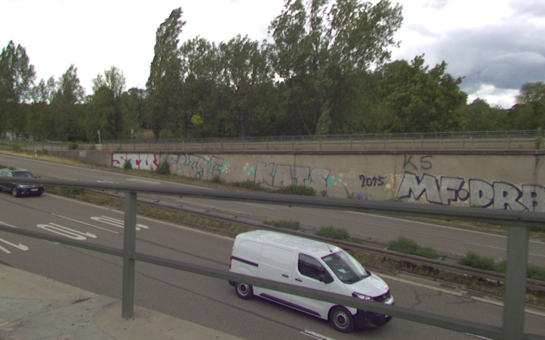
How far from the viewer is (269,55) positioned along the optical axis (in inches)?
2112

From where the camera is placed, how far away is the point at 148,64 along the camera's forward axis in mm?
66193

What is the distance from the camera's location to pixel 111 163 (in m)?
53.1

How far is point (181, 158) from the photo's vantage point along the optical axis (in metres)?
46.5

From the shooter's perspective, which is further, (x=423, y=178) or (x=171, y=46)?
(x=171, y=46)

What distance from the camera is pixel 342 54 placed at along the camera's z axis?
52.8 metres

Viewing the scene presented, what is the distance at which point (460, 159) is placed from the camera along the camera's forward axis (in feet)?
107

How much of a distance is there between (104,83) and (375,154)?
52.5m

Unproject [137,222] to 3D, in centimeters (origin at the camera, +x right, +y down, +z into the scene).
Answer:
(-722, 272, 2545)

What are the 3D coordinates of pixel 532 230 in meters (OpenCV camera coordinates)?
(14.63, 3.26, 30.28)

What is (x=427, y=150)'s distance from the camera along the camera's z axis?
3349 cm

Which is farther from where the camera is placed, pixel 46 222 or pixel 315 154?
pixel 315 154

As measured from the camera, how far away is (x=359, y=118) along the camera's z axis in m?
54.7

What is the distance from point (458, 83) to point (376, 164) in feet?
46.6

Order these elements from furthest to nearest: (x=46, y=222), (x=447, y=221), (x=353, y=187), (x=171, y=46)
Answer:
(x=171, y=46) → (x=353, y=187) → (x=447, y=221) → (x=46, y=222)

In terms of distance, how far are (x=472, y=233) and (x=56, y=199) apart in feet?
82.9

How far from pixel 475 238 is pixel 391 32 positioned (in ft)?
104

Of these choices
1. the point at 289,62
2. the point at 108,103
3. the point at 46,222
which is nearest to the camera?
the point at 46,222

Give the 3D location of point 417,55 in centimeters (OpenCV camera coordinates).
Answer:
(1265, -989, 4454)

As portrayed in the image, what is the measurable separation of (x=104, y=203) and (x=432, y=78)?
98.8ft

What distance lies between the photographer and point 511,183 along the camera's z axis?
1224 inches

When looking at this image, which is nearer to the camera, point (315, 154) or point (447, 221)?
point (447, 221)

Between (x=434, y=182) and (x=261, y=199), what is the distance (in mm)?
11810
